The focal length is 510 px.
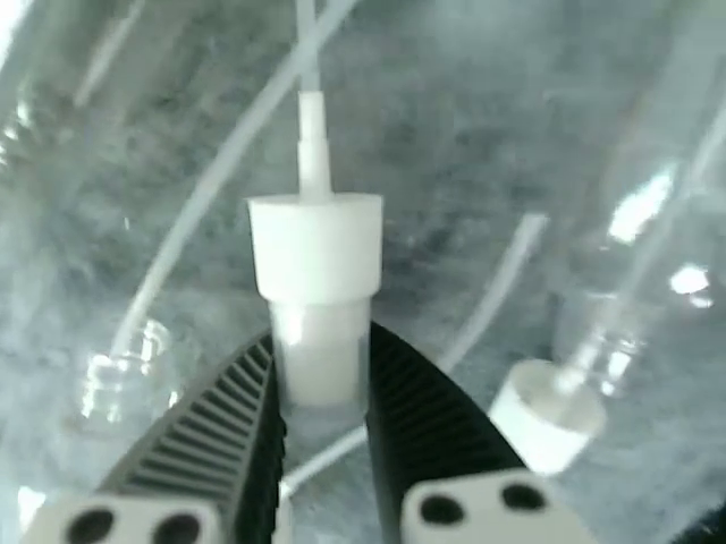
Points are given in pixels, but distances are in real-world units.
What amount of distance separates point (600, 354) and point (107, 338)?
0.12 m

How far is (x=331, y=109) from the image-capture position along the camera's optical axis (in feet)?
0.34

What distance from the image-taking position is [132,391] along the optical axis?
0.14m

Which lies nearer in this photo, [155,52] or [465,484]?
[465,484]

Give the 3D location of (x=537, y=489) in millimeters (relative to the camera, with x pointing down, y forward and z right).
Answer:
(32, 76, 26)

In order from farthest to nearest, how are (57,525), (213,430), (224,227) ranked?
(224,227)
(213,430)
(57,525)

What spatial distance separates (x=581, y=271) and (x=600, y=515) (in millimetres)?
87

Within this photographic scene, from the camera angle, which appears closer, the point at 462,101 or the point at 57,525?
the point at 57,525

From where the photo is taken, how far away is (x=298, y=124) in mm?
105

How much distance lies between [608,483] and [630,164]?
97 mm

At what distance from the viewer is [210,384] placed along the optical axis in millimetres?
103

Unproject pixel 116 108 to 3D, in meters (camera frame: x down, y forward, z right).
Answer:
(-0.034, 0.103, -0.049)

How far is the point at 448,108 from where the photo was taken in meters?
0.10

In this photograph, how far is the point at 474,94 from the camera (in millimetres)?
102

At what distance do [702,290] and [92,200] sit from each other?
0.464 ft

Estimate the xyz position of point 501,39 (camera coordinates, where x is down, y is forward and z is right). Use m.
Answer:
(-0.045, 0.097, 0.027)

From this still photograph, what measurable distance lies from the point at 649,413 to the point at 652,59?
9.1 cm

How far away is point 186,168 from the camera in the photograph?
10.9 centimetres

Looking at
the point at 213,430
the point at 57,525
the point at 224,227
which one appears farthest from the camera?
the point at 224,227

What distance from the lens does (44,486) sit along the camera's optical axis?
0.510ft

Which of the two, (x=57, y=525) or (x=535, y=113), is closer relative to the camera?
(x=57, y=525)

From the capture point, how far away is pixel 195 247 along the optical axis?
118 millimetres

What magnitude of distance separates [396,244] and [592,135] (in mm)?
46
